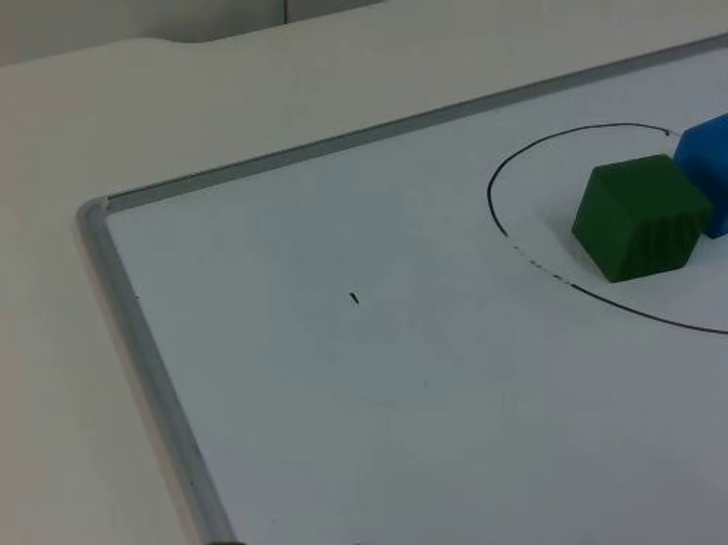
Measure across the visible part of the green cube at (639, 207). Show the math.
True span ≈ 6.6 cm
Opposite edges: (631, 161), (652, 273)
Span in pixels = √((652 − 631)² + (273 − 161)²) = 114 px
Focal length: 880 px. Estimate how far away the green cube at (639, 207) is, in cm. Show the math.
Distance = focal length × true span ÷ span in pixels = 880 × 6.6 ÷ 114 = 50.9 cm
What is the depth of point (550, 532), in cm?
42.1
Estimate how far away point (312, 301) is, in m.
0.525
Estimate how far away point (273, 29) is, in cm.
74.0
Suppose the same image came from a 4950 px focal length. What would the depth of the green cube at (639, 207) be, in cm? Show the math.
Distance = focal length × true span ÷ span in pixels = 4950 × 6.6 ÷ 114 = 286.6 cm
